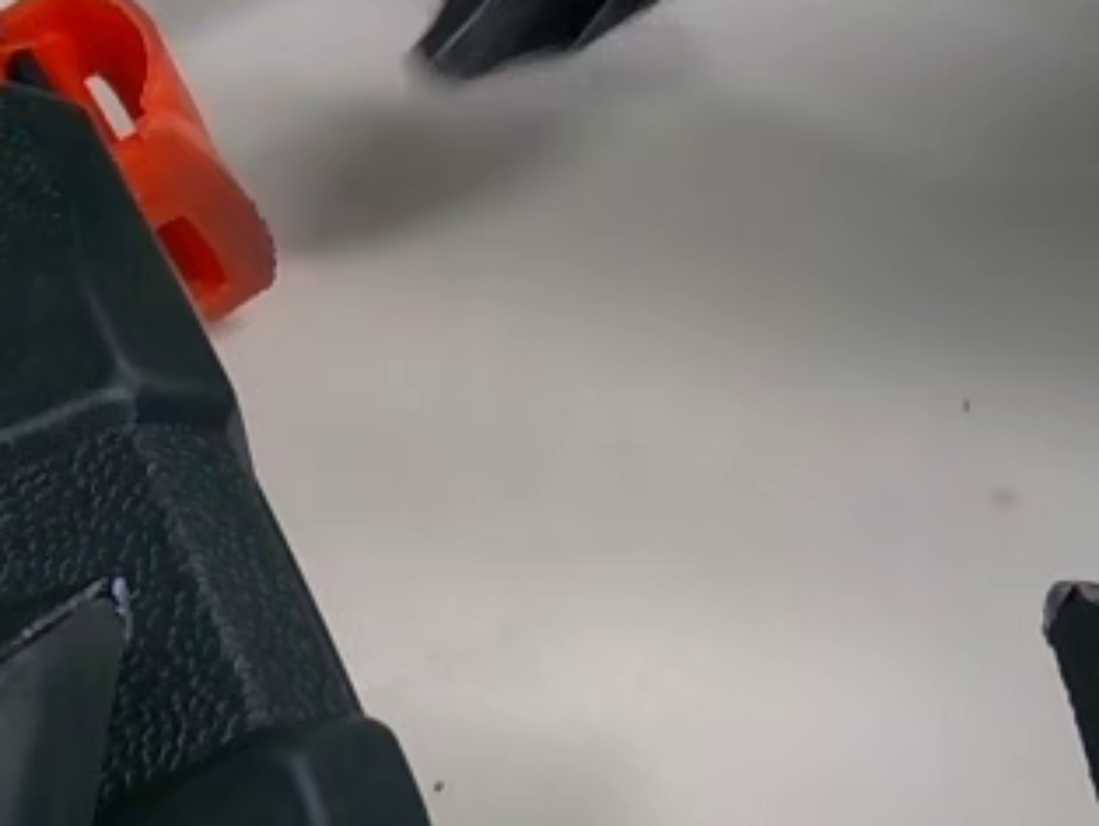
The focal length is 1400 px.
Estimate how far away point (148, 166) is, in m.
0.153
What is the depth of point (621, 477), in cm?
17.4
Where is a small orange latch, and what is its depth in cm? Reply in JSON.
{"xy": [89, 33], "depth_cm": 15.7}
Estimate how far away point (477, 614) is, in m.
0.163
